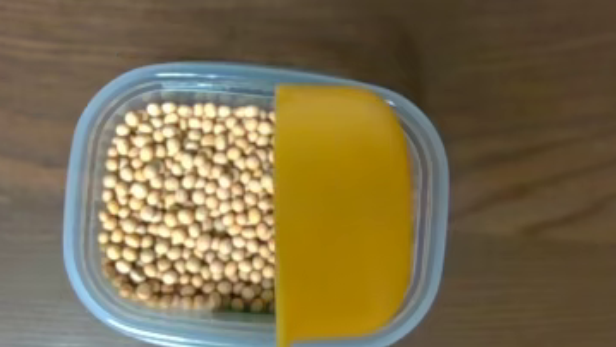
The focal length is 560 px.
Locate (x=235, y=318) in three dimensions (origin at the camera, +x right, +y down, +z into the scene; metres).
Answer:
(-0.031, 0.063, 0.237)

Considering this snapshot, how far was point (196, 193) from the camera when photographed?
0.249 m

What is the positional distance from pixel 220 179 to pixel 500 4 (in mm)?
198

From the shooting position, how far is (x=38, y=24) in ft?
0.987

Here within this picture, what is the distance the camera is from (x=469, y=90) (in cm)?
32.6

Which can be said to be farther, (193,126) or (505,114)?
(505,114)

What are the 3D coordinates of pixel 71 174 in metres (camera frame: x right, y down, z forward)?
(-0.099, 0.000, 0.228)

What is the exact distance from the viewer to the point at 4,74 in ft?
0.971

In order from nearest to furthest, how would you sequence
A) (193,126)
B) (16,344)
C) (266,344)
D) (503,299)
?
(266,344)
(193,126)
(16,344)
(503,299)

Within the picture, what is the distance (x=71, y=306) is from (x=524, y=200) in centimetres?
25.8

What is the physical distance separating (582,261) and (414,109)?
15.6 cm

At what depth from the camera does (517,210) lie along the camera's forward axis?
322mm

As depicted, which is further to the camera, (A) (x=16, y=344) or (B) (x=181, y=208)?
(A) (x=16, y=344)

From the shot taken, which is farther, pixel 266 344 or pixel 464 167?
pixel 464 167

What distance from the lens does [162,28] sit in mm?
309

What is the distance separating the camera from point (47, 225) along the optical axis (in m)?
0.290

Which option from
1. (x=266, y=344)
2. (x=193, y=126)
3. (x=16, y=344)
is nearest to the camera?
(x=266, y=344)

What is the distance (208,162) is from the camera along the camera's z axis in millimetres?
251

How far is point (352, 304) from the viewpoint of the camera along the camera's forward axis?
99 mm

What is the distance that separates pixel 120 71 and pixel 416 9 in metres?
0.168

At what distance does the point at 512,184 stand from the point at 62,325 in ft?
0.856

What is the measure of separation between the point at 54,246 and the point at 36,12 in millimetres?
127

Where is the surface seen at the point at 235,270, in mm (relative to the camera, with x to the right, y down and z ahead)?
(-33, 45, 252)
